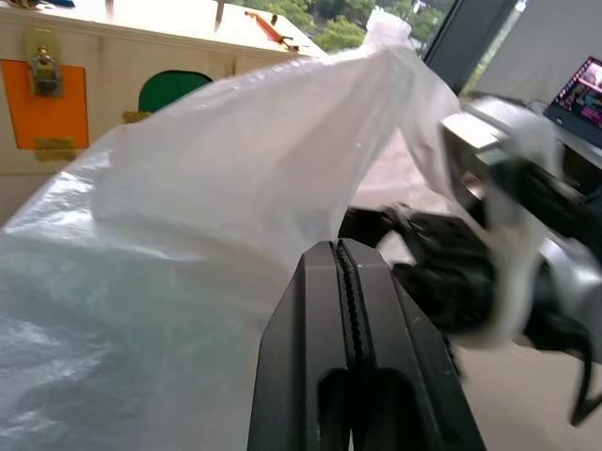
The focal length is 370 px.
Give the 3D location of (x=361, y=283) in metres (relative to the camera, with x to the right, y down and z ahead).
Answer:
(0.012, 0.011, 0.072)

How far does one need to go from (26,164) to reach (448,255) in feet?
1.005

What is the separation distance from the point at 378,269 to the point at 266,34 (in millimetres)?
335

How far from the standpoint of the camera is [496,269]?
0.491 ft

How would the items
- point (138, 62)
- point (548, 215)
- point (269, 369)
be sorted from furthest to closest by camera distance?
point (138, 62) > point (548, 215) > point (269, 369)

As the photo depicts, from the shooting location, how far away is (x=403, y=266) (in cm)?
15.9

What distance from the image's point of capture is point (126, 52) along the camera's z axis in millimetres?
266

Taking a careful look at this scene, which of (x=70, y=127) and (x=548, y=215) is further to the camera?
(x=70, y=127)

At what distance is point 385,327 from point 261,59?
311 mm

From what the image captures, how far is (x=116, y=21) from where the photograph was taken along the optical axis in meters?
0.257

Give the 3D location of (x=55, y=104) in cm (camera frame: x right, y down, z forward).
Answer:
(-17.7, -8.9, 26.5)

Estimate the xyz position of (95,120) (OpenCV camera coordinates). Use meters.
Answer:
(-0.161, -0.083, 0.288)

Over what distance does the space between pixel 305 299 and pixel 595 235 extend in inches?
3.84

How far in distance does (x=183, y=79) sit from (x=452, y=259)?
25.7 cm

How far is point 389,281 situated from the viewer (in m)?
0.073

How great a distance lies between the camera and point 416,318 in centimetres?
6.8

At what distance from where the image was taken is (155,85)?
11.58 inches

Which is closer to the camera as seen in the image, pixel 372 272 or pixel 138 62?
pixel 372 272

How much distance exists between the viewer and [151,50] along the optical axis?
0.274 m

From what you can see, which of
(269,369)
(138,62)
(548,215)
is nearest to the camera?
(269,369)

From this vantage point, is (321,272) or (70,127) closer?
(321,272)

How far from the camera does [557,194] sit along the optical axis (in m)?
0.117

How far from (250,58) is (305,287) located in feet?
0.972
